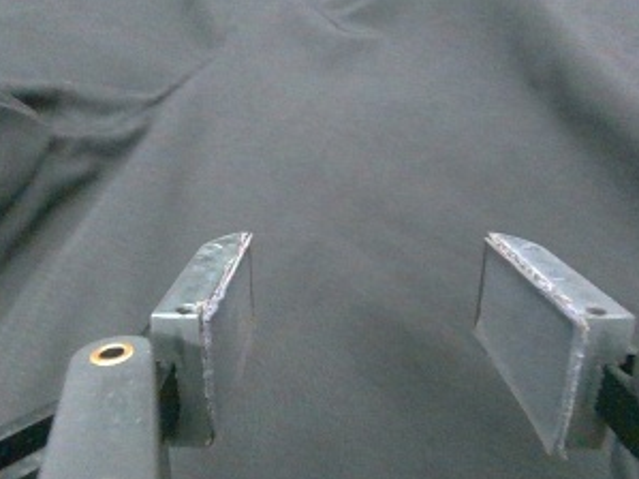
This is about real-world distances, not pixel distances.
How far is point column 174, row 270 from point column 473, row 362? A rough figure will do.
0.11 meters

Point column 419, row 71 and point column 443, row 375: which one is nearer to the camera?
Point column 443, row 375

I need the actual distance from point column 582, row 33 to point column 584, row 221, not the on-screen one. A rough figure will do.
0.08 meters

Would point column 473, row 362 be more than 0.34 meters from the camera in this shot?
No

Do you think point column 479, row 11 or point column 174, row 270 is closer to the camera?
Point column 174, row 270

For this photo, is point column 582, row 33 or point column 584, row 221 closer to the camera?
Point column 584, row 221

